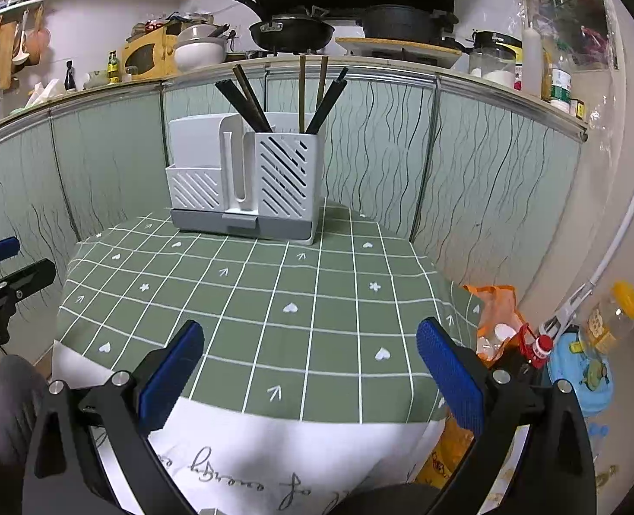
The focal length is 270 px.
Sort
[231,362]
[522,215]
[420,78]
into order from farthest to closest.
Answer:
[522,215] > [420,78] > [231,362]

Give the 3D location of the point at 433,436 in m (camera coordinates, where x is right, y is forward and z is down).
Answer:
(0.128, 0.220, 0.195)

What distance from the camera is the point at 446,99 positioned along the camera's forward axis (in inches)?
18.72

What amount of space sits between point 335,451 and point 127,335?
238 mm

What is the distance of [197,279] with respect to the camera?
0.312 m

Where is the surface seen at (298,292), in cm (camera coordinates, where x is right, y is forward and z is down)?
(-2.1, 30.9, 4.1)

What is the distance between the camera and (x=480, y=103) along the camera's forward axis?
449 millimetres

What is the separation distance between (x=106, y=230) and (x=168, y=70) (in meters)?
0.922

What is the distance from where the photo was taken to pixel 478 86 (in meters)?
0.429

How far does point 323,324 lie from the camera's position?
0.272m

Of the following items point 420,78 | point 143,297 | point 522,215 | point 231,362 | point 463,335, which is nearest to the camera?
point 231,362

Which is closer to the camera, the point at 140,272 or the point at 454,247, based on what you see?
the point at 140,272

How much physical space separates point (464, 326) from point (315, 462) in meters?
0.271

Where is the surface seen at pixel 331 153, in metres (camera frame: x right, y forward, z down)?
(0.038, 0.665, -0.273)

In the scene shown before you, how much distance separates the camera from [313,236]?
393 mm

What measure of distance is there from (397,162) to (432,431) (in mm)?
585

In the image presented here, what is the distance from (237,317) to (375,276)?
0.593 feet

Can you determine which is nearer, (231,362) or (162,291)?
(231,362)

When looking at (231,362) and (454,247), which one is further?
(454,247)

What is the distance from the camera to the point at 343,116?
1.965 feet

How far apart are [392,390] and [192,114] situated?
3.021 feet

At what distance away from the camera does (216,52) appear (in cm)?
63.5

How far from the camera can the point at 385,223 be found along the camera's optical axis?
71.6cm
